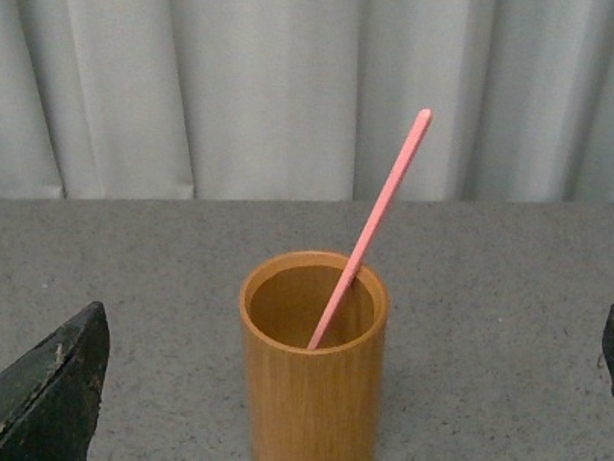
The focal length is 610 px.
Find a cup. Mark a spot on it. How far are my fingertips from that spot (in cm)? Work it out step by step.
Where the fingertips would meet: at (341, 318), depth: about 10.0 cm
Cup: at (312, 399), depth: about 30.9 cm
Ahead = object depth - fingertip depth = 30.9 - 10.0 = 20.9 cm
Right of the fingertips: about 0.2 cm
Down from the fingertips: about 8.8 cm
Straight-line distance = sqrt(ahead^2 + right^2 + down^2) = sqrt(20.9^2 + 0.2^2 + 8.8^2) = 22.7 cm
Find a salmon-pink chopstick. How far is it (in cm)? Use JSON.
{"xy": [423, 120], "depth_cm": 32.5}
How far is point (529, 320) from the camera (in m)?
0.488
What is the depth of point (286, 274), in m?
0.355
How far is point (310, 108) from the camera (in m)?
0.585
